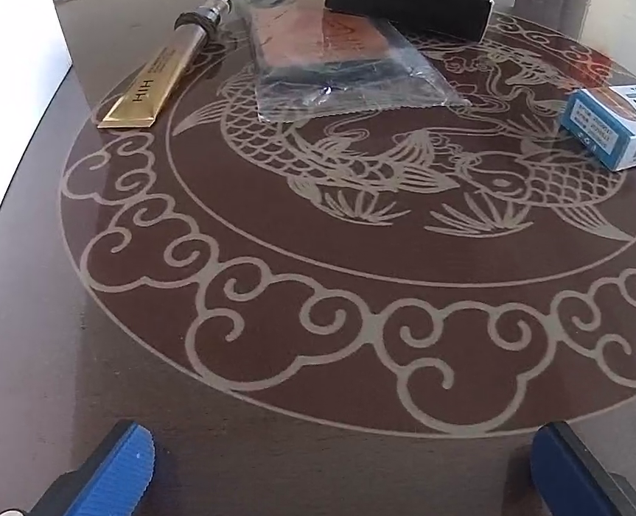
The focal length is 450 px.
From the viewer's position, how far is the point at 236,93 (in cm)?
22.6

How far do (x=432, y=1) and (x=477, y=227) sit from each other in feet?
0.572

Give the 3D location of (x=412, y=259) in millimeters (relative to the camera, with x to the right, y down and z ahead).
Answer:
(31, 0, 149)

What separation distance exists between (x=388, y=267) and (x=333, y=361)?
38 millimetres

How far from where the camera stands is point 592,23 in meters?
0.318

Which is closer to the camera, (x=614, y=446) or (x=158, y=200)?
(x=614, y=446)

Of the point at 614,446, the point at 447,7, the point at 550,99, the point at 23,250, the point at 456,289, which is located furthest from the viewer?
the point at 447,7

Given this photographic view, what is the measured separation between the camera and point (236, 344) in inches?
5.19

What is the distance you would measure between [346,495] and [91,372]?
86 millimetres

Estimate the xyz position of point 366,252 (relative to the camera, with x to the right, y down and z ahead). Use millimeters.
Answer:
(16, -2, 152)

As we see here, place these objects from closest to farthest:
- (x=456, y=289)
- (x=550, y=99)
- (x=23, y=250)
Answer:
(x=456, y=289) < (x=23, y=250) < (x=550, y=99)

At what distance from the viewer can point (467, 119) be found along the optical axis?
203 millimetres

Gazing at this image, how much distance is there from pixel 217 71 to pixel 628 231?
22.6cm

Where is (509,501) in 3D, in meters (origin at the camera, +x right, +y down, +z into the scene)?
(0.049, 0.062, 0.098)

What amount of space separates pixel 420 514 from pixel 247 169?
0.142 metres

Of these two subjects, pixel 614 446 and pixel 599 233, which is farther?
pixel 599 233

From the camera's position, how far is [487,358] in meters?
0.125

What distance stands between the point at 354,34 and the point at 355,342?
0.627 feet

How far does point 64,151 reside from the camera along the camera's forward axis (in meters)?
0.207

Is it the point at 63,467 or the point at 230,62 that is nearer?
the point at 63,467

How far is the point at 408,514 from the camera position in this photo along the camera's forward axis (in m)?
0.098

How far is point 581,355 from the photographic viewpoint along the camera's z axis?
123 millimetres

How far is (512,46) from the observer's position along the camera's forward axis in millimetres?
264
